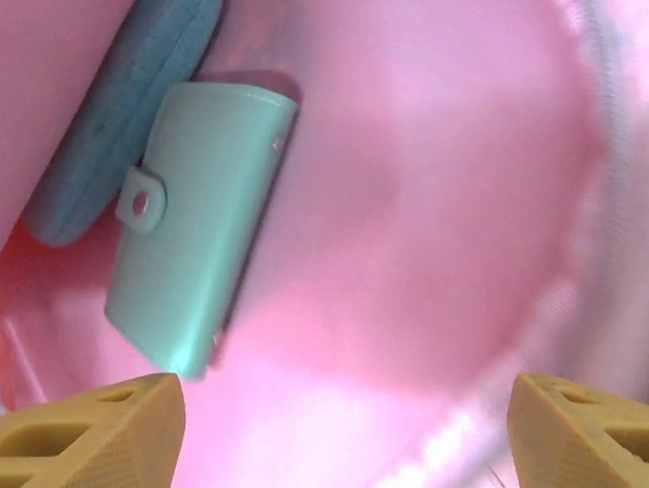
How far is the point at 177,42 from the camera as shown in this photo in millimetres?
174

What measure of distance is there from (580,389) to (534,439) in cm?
1.2

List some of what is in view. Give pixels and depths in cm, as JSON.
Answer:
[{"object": "mint wallet", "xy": [195, 241], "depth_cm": 16.4}, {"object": "blue-grey case", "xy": [130, 96], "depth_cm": 17.7}]

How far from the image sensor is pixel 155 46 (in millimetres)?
171

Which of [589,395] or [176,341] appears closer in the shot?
[589,395]

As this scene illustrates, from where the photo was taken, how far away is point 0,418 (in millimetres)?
76

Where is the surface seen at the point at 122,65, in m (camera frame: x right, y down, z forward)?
(-0.073, -0.064, 0.171)

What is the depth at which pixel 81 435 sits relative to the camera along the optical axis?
0.233 ft

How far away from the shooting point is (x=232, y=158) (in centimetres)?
15.7

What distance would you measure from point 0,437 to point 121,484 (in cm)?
1.8

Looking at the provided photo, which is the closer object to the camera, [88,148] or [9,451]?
[9,451]

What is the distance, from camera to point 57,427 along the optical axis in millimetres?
75

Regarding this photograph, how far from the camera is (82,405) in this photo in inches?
3.13

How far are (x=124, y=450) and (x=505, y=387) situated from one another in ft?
0.315

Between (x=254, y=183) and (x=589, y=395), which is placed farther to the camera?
(x=254, y=183)

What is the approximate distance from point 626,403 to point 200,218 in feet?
0.430

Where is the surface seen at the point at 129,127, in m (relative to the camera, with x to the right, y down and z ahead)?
(-0.075, -0.045, 0.183)

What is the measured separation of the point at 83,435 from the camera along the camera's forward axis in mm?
71
